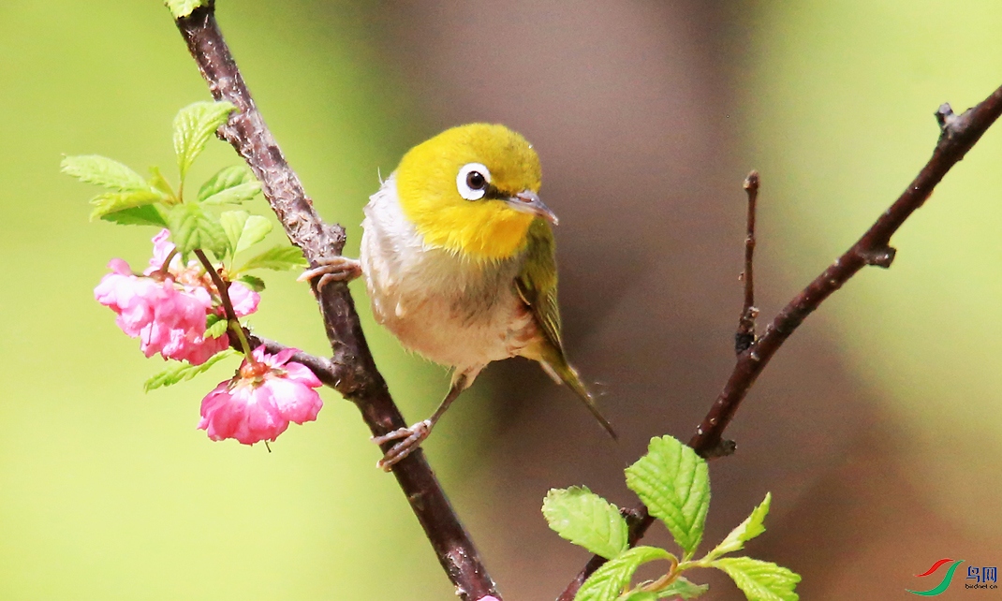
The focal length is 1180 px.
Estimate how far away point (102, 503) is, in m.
0.47
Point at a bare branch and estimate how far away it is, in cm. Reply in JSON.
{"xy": [748, 273], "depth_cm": 23.4}
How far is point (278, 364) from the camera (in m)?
0.24
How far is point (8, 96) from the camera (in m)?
0.47
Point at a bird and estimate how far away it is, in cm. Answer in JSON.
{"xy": [462, 265], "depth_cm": 33.4}
